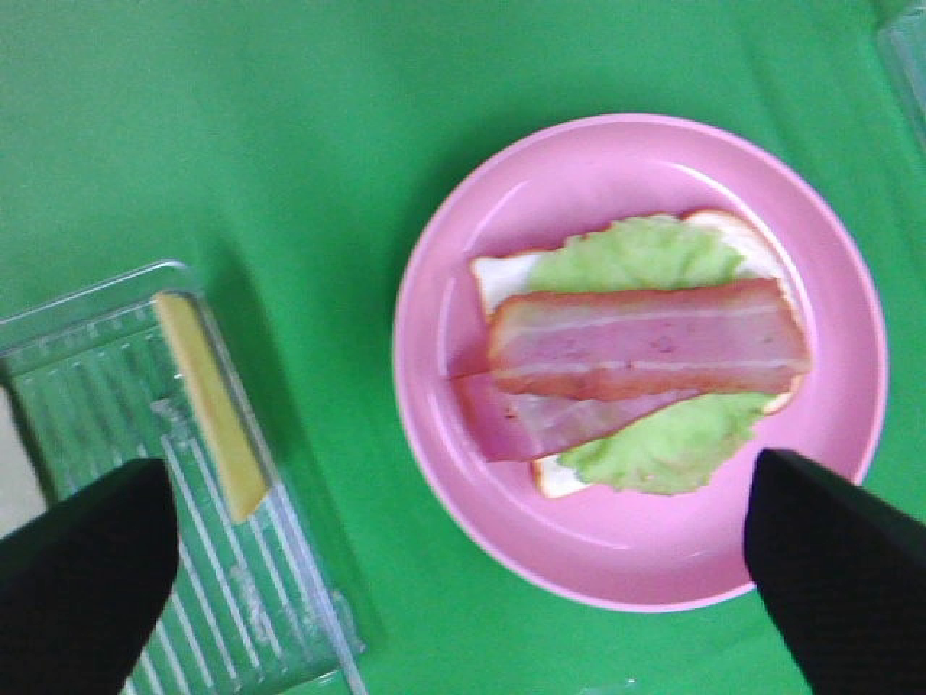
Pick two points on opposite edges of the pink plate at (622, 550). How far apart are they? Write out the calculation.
Actual size ≈ 20.2 cm
Endpoints: (462, 525), (809, 187)
Size in pixels = sqrt((809 - 462)^2 + (525 - 187)^2) = 484 px
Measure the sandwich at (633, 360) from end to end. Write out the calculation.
Actual size ≈ 15.0 cm
Endpoints: (462, 406), (799, 317)
Size in pixels = sqrt((799 - 462)^2 + (406 - 317)^2) = 349 px
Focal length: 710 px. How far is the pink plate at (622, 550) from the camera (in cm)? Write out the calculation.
Distance from the camera = focal length * actual size / size in pixels = 710 * 20.2 / 484 = 29.6 cm
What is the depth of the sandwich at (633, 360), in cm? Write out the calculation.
Distance from the camera = focal length * actual size / size in pixels = 710 * 15.0 / 349 = 30.5 cm
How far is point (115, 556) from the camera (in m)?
0.101
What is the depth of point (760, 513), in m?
0.117
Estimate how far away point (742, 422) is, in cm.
30.5
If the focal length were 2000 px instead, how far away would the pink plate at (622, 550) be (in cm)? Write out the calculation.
Distance from the camera = focal length * actual size / size in pixels = 2000 * 20.2 / 484 = 83.5 cm
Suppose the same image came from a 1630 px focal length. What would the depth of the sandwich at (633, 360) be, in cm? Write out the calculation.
Distance from the camera = focal length * actual size / size in pixels = 1630 * 15.0 / 349 = 70.1 cm
